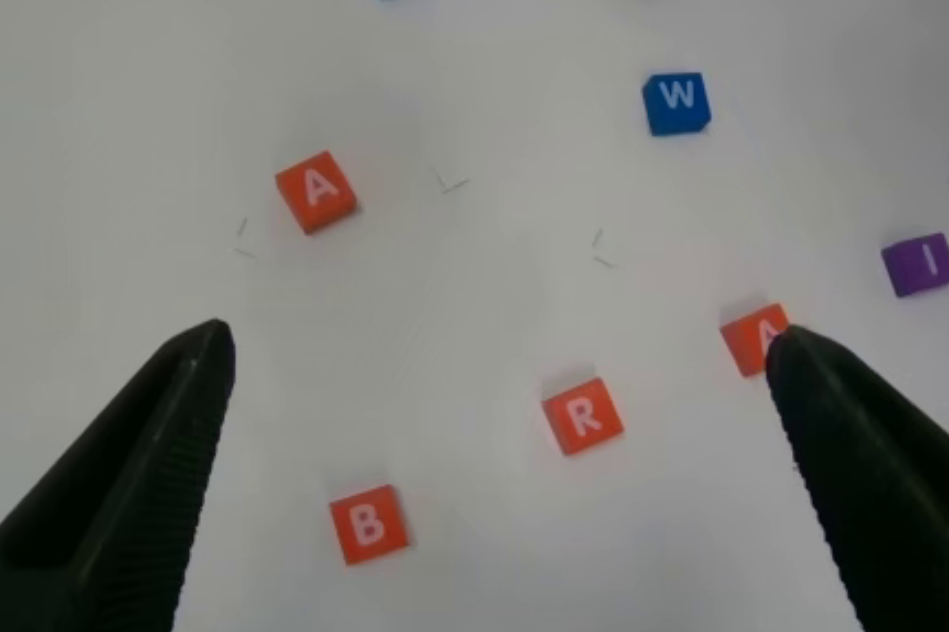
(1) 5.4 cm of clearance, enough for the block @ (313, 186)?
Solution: Yes
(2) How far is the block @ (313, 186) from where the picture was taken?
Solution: 347 mm
